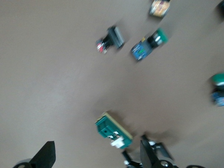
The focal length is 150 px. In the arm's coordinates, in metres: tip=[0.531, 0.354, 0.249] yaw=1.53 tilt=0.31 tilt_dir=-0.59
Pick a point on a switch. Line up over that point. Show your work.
Switch: pixel (114, 130)
Spot straight below the gripper: (117, 78)
Offset right in the image ≈ -0.002 m
Offset up in the image ≈ -0.143 m
Image right, in the arm's axes = (cos(yaw), sin(yaw)) = (cos(1.53), sin(1.53)) = (0.041, 0.999)
Image up, in the arm's axes = (-sin(yaw), cos(yaw)) = (-0.999, 0.041)
Move = offset right × image right + offset up × image up = -0.002 × (0.041, 0.999) + (-0.143) × (-0.999, 0.041) = (0.143, -0.008) m
Target = tip + move = (0.531, 0.354) + (0.143, -0.008) = (0.674, 0.346) m
Distance to move = √(0.143² + (-0.008)²) = 0.143 m
Already lined up (within 0.02 m)? 0.143 ≥ 0.02, so no
